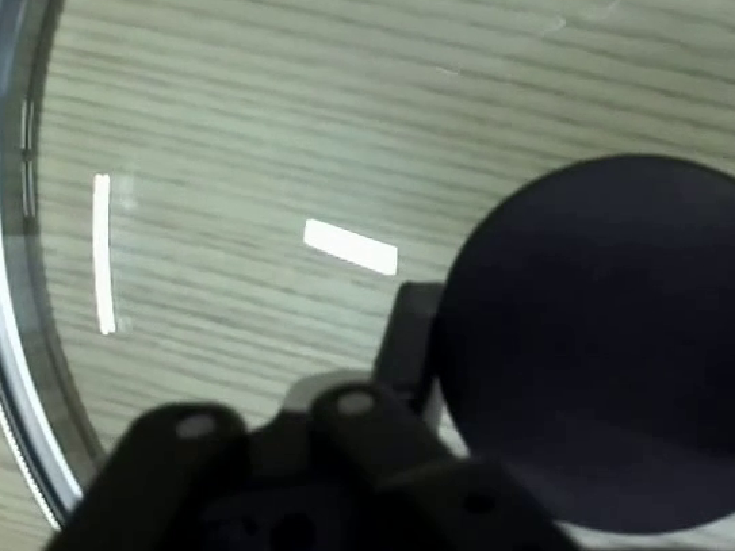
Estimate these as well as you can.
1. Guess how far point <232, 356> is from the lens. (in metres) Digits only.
0.233
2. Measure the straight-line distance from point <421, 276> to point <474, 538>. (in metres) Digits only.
0.129
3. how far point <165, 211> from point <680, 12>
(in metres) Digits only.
0.119
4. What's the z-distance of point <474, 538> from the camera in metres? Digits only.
0.092
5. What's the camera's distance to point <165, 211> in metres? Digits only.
0.226
